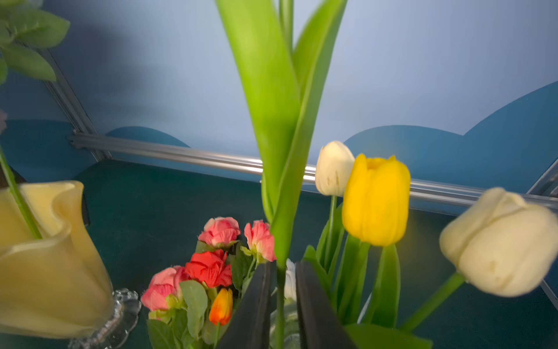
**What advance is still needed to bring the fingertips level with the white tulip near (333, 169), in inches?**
3.4 in

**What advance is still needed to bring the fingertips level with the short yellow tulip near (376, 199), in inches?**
0.7 in

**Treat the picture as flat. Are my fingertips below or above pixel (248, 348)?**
Above

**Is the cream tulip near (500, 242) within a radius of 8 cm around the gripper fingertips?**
No

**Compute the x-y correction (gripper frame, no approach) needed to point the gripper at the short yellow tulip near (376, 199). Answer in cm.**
4.8 cm right / 2.9 cm up

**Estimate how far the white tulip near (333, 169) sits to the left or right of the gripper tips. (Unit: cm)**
4.5 cm right

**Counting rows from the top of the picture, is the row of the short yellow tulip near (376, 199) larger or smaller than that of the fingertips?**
Smaller

